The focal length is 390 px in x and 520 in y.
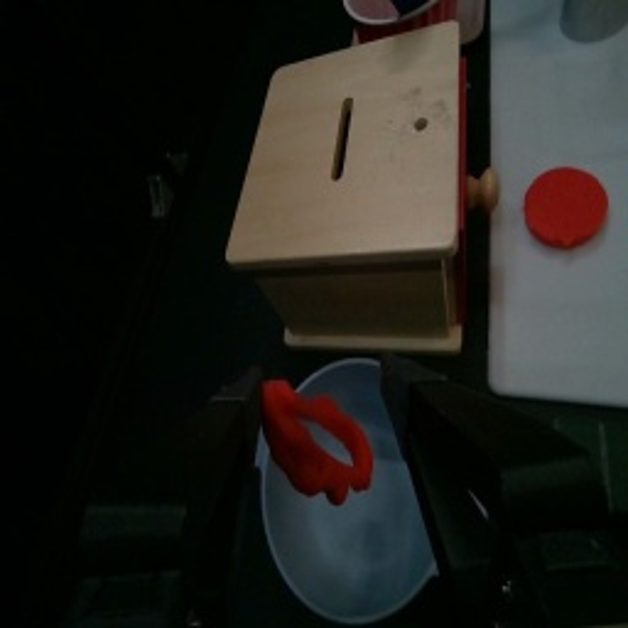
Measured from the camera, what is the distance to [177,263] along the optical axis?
0.45m

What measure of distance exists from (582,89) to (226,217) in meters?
0.36

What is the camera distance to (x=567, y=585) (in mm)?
65

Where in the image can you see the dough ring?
(315,447)

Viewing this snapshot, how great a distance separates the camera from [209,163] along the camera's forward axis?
49.4 cm

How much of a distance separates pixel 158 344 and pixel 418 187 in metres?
0.30

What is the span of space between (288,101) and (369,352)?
165 millimetres

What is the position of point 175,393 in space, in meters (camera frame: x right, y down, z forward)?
(-0.136, 0.058, 0.375)

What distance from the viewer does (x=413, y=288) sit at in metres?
0.25

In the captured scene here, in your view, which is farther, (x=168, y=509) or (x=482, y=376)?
(x=482, y=376)

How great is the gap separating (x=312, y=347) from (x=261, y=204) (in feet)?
0.35

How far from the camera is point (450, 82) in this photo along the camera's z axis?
25.4 centimetres

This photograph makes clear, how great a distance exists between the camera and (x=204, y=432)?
0.10 m

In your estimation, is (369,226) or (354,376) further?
(354,376)

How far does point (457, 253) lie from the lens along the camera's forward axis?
254 millimetres

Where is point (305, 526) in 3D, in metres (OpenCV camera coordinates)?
(-0.006, 0.112, 0.270)

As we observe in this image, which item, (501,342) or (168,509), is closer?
(168,509)

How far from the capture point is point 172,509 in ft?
0.23
